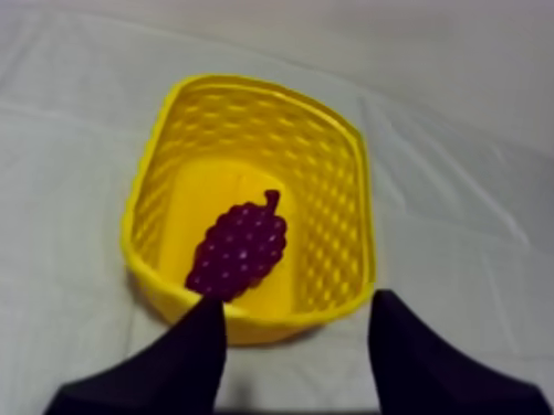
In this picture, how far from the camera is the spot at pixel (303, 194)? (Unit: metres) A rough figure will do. 0.44 metres or so.
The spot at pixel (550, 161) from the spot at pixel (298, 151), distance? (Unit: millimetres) I'd say 565 millimetres.
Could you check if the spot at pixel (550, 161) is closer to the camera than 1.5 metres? Yes.
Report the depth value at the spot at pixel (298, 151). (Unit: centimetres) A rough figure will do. About 43 centimetres.
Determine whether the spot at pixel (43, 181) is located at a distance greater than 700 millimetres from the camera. No.
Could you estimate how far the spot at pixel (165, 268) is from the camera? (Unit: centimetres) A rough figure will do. It's about 36 centimetres away.
